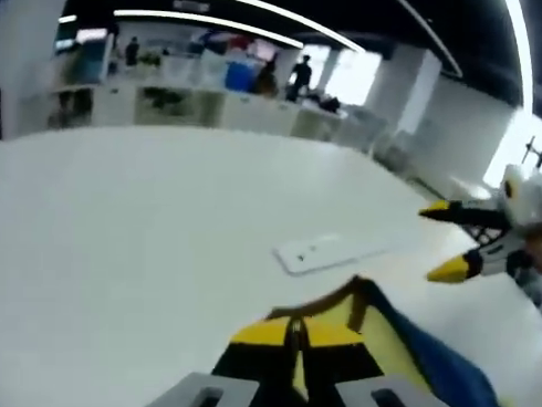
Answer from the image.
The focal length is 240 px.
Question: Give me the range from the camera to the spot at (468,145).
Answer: 324.3 centimeters

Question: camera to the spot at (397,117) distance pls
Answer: 354.0 centimeters

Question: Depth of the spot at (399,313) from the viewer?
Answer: 24.6 centimeters

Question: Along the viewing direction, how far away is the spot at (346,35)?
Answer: 421.2 centimeters

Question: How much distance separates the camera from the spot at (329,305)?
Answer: 25.7 centimeters

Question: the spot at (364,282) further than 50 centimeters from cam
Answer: No

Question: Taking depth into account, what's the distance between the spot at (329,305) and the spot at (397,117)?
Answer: 425.9 centimeters

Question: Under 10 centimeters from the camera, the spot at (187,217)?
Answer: No

